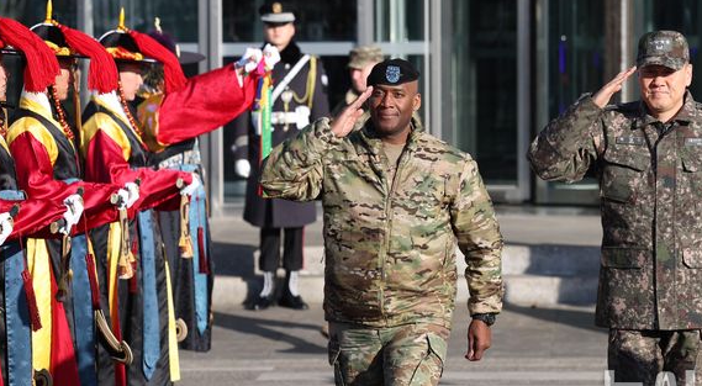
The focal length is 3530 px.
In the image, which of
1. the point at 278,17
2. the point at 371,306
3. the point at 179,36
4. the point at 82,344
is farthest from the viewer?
the point at 179,36

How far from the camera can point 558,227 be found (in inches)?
1143

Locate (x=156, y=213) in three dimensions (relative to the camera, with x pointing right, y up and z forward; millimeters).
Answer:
(-1031, -111, 18662)

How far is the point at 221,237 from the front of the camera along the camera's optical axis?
93.0 ft

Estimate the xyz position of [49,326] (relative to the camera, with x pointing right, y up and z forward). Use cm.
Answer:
(-136, -60, 1598)

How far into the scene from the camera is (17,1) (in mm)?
32521

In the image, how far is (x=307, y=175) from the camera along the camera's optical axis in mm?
12728

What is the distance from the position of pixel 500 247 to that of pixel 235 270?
13.5 meters

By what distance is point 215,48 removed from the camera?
1235 inches

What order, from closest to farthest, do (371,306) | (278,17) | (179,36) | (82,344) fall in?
(371,306), (82,344), (278,17), (179,36)

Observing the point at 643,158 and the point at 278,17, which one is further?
the point at 278,17

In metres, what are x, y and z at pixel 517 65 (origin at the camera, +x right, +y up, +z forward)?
(1.54, 1.18, 32.68)

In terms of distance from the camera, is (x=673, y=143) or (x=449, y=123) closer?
(x=673, y=143)

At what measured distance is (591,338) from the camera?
73.3 feet

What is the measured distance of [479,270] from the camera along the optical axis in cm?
1288

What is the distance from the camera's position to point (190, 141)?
2013 cm

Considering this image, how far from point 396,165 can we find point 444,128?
19.8m

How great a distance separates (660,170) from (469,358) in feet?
3.57

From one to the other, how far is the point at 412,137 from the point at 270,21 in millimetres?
11832

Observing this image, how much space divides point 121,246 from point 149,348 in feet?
2.38

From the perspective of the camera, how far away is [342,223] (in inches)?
503

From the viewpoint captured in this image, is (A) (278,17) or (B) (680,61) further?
(A) (278,17)

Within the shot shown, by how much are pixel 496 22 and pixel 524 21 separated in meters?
0.40
